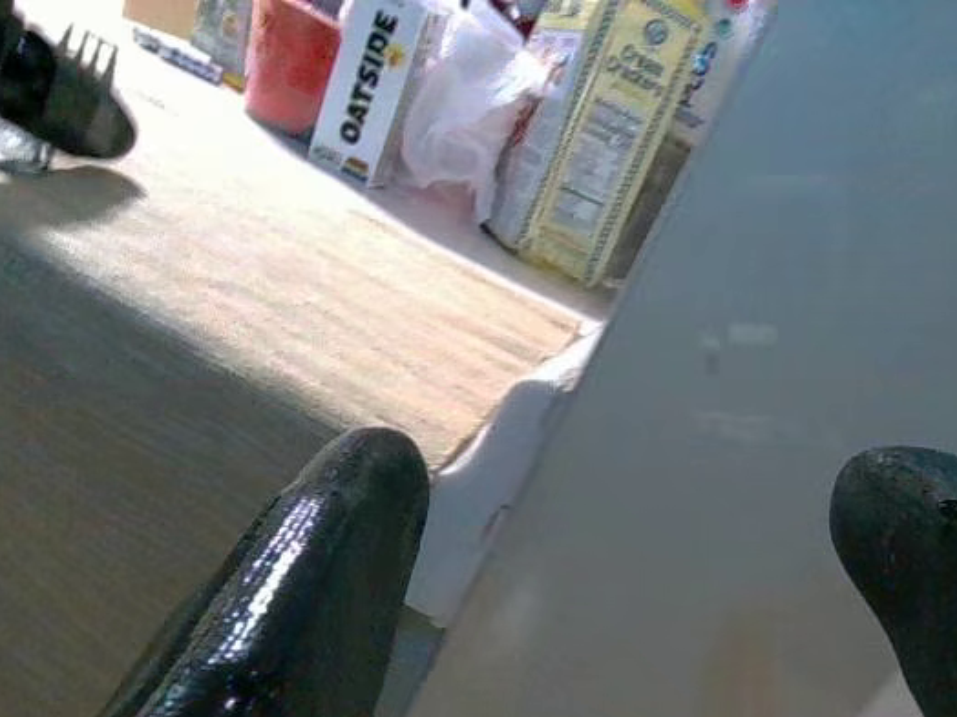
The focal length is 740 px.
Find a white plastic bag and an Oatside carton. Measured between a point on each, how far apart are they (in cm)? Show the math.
White plastic bag: pixel (470, 99), depth ≈ 47.2 cm
Oatside carton: pixel (388, 35), depth ≈ 46.2 cm
Offset in the image plane ≈ 6.2 cm
Depth offset = 47.2 - 46.2 = 1.0 cm
Distance = √(offset in the image plane² + depth offset²) = √(6.2² + 1.0²) = 6.3 cm
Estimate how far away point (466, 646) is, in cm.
19.2
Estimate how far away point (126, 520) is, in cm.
20.3
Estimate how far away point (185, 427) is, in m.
0.19
